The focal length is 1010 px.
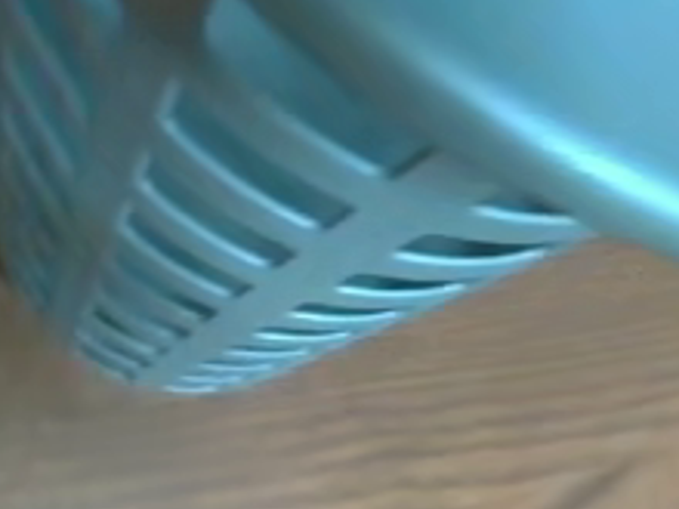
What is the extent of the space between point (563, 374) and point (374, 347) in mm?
81

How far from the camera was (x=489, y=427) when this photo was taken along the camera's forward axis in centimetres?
36.7

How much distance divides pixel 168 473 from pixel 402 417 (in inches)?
3.33

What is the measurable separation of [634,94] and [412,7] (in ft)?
0.05

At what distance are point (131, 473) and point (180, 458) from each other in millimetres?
16

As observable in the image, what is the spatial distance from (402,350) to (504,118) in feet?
1.00

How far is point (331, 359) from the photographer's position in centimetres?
35.2

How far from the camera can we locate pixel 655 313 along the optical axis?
1.367 ft

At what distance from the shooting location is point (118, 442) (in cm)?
31.6

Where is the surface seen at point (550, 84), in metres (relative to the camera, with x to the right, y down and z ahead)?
(0.013, -0.011, 0.063)

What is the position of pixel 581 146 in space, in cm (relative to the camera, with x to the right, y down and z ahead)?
(1.5, -0.7, 6.2)

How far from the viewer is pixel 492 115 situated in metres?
0.06

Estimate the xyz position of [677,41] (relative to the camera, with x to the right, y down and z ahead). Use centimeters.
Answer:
(2.3, -1.4, 6.6)

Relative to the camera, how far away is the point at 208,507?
0.32m

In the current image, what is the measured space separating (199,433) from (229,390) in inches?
0.69

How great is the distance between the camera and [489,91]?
0.204 feet

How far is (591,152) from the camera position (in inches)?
2.46

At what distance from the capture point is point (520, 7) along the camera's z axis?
63mm
